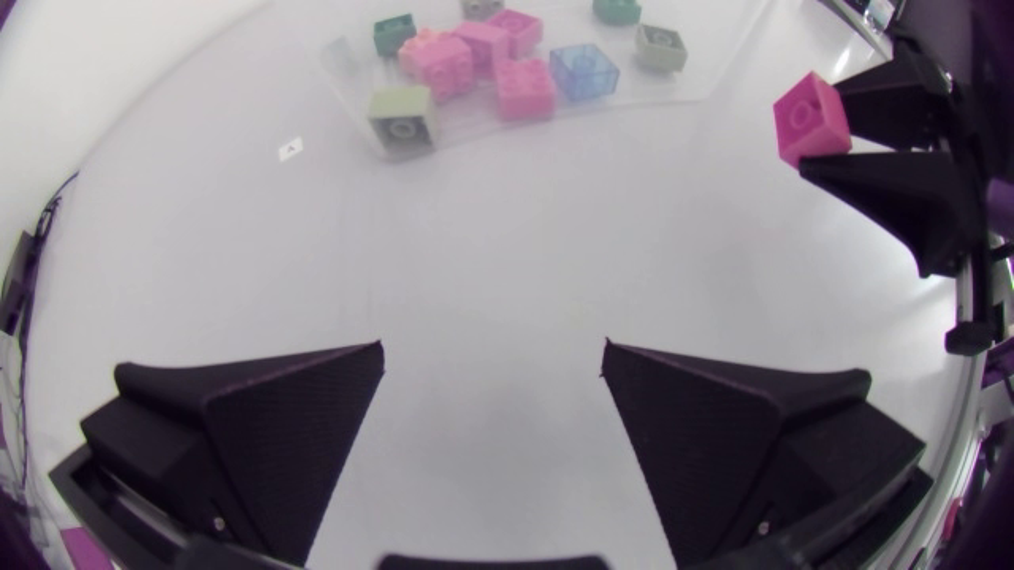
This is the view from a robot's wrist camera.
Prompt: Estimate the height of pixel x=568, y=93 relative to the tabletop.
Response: 20 mm

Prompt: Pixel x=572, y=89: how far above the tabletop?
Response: 22 mm

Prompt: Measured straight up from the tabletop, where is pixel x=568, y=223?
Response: 0 mm

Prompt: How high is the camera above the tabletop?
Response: 150 mm

